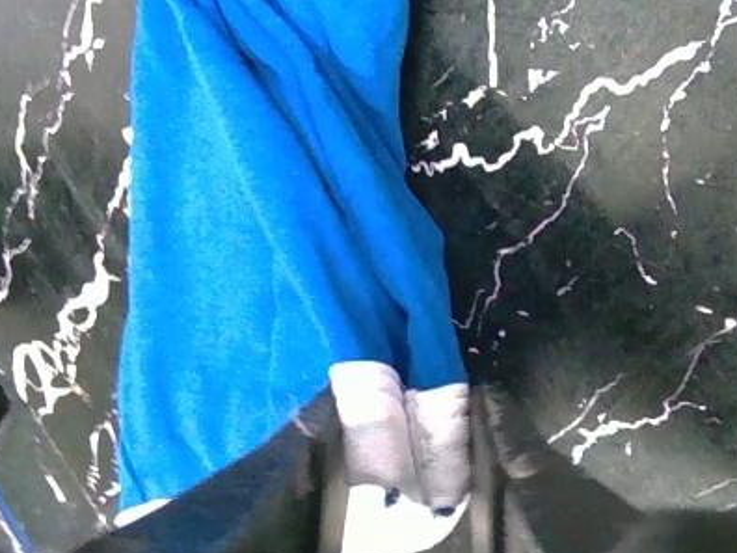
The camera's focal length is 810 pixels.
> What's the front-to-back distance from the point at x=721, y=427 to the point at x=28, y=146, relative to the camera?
Close to 128mm.
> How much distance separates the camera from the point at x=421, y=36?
I'd say 176mm.
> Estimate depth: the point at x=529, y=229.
Depth: 170mm.
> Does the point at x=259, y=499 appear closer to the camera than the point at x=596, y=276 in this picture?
Yes
